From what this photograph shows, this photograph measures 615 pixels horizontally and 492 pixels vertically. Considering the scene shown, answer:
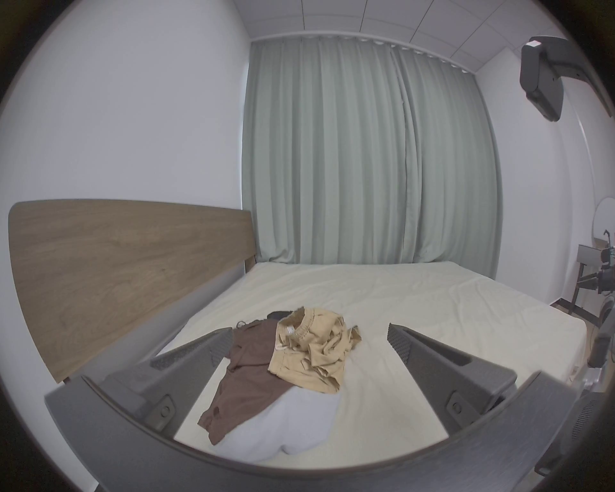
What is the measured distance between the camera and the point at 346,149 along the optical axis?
4.282 feet

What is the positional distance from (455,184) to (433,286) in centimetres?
116.0

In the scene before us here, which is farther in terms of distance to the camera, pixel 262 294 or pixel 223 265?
pixel 223 265

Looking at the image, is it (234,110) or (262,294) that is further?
(234,110)

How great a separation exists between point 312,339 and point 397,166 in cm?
157.5

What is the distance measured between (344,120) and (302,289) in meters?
1.454

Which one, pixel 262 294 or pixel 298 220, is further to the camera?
pixel 298 220

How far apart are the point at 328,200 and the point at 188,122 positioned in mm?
1142

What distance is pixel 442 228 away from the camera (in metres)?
1.343

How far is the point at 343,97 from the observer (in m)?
1.193

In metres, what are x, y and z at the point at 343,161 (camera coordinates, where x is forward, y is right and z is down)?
(1.338, 0.315, -0.741)

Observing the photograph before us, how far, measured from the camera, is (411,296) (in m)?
0.789

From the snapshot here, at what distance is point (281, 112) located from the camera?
1.218 metres

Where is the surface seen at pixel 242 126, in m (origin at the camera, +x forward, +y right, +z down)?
(1.264, -0.600, -1.111)

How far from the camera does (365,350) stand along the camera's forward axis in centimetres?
46.3

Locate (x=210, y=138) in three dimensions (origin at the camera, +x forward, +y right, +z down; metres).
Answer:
(0.862, -0.626, -0.698)

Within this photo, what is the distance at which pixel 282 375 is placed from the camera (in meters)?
0.329

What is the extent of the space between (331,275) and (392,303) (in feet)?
1.629

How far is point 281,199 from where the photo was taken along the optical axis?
4.563 ft

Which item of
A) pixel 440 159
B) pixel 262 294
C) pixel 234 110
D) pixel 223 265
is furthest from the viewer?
pixel 440 159

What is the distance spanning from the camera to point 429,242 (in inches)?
54.73

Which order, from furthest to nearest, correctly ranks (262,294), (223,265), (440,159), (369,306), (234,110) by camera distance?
(440,159) → (234,110) → (223,265) → (262,294) → (369,306)

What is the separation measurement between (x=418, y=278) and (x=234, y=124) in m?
1.891
